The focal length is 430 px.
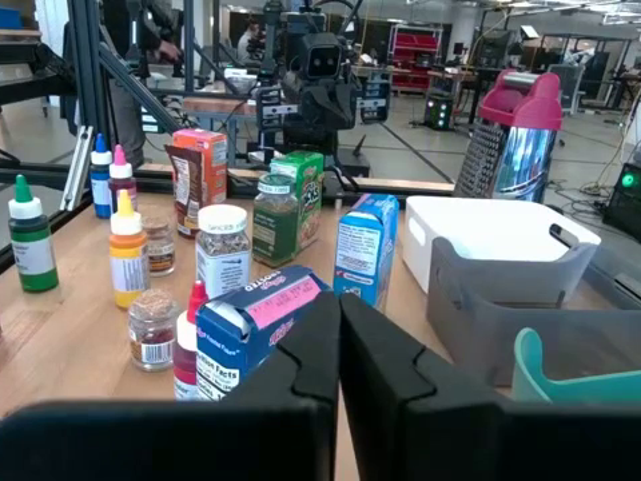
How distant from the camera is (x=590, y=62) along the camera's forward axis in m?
4.318

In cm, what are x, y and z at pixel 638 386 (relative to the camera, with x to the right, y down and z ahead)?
(20.8, 9.6, 29.2)

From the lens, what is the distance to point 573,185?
3.897 m

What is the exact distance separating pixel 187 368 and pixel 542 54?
4.935m

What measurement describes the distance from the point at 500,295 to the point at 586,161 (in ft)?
14.914

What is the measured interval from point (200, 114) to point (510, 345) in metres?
1.779

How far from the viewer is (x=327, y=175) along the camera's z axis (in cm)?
82.3

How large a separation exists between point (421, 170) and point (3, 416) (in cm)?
339.2

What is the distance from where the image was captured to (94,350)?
36.7 centimetres

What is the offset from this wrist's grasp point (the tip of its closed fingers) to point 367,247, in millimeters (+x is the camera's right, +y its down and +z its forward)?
(34, -12, 261)

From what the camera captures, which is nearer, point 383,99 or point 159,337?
point 159,337

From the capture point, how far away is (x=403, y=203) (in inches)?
31.10

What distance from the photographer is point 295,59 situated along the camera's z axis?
0.589 m

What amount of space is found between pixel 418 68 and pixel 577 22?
149.3 cm

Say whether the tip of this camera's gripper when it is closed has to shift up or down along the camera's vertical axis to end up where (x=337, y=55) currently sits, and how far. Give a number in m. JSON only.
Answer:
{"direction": "up", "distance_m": 0.257}

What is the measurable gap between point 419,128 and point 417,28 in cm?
99.2

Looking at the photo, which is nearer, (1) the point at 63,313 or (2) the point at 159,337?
(2) the point at 159,337

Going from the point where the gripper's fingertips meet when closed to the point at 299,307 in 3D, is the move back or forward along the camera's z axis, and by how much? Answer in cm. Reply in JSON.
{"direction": "forward", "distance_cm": 13.2}

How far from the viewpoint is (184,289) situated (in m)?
0.472

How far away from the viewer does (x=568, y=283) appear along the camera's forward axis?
1.614 ft

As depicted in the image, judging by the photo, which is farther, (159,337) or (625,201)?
(625,201)

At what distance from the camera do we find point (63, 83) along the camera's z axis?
790 mm

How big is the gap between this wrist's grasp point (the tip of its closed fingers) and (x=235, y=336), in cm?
11.6

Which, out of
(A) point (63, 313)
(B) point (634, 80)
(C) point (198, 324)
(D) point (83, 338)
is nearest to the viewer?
(C) point (198, 324)

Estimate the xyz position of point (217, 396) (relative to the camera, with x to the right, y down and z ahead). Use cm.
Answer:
(-5.5, 8.2, 22.7)

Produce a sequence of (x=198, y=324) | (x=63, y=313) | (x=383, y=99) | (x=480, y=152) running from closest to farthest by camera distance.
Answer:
(x=198, y=324) → (x=63, y=313) → (x=383, y=99) → (x=480, y=152)

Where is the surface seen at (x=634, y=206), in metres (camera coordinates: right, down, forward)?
(2.208, -0.240, 3.134)
